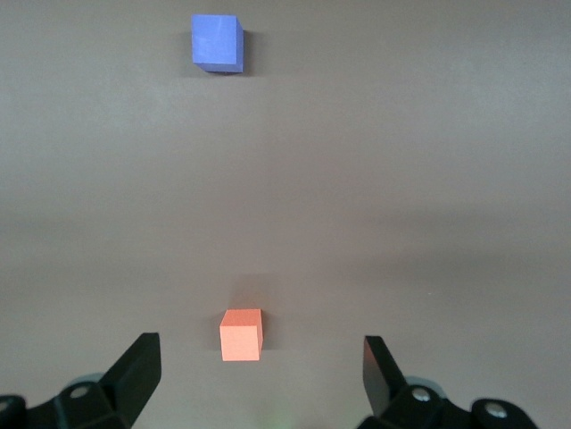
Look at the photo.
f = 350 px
Along the hand's own axes, what displacement gets it to the blue block at (217, 33)?
79 mm left, 263 mm up, 319 mm forward.
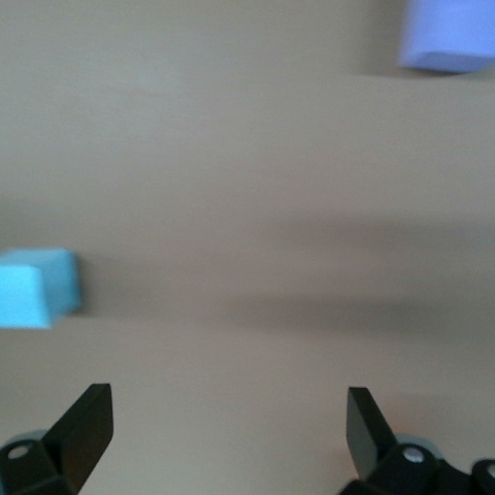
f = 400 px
Along the hand's own axes, what displacement gets it to the sky-blue block at (24, 288)?
194 mm left, 4 mm up, 188 mm forward.
